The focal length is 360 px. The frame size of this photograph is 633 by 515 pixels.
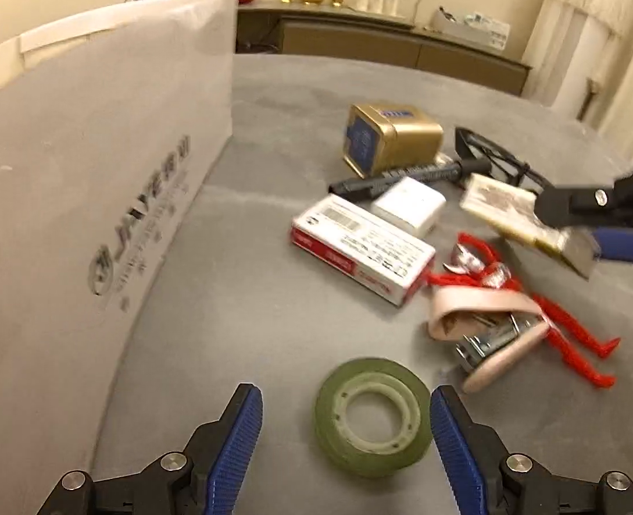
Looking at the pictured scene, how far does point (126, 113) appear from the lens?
111 mm

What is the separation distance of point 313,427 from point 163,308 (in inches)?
3.47

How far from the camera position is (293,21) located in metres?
1.237

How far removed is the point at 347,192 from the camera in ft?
0.714

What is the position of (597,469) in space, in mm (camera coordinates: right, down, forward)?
(135, 99, 110)

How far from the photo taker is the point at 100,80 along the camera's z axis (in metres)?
0.089

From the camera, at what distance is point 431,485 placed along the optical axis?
110 mm

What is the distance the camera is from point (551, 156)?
0.363 meters

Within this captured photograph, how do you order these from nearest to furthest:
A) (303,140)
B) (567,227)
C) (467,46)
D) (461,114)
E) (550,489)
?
(550,489) < (567,227) < (303,140) < (461,114) < (467,46)

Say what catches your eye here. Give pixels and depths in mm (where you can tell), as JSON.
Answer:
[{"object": "red-and-white carton", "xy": [365, 251], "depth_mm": 174}, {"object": "pink stapler", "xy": [487, 326], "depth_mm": 150}, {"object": "gold tin", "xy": [391, 137], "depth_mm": 217}, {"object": "white charger block", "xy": [408, 204], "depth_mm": 199}, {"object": "white cardboard container", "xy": [28, 239]}, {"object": "tissue pack", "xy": [513, 219], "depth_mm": 167}]

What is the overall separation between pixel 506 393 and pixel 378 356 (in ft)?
0.212

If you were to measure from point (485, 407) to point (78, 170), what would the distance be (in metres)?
0.180

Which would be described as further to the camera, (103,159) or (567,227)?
(567,227)

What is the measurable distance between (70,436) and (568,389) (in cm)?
22.3

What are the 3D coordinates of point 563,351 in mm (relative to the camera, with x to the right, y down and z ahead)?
(131, 47, 153)

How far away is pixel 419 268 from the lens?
0.170m

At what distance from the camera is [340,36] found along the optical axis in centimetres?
128.0
